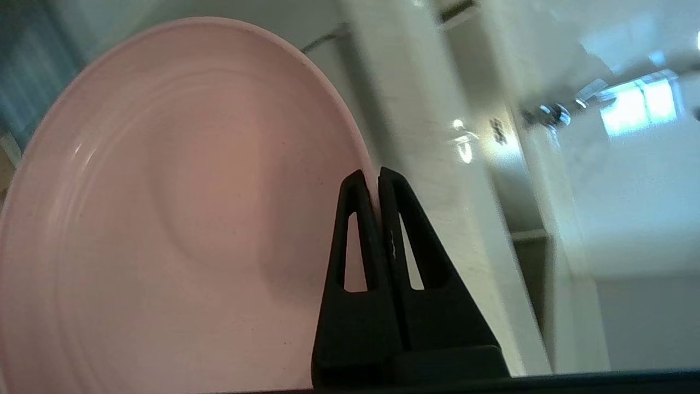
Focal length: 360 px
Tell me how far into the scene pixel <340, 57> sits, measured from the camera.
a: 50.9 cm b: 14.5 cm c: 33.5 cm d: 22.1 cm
c: 33.5 cm

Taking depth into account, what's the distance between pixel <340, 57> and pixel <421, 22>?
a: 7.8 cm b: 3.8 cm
a: 7.8 cm

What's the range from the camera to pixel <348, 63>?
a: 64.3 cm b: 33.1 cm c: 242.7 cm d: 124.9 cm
b: 33.1 cm

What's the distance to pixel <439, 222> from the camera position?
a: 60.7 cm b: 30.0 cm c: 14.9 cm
b: 30.0 cm

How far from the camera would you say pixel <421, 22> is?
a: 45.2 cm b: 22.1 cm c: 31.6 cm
c: 31.6 cm

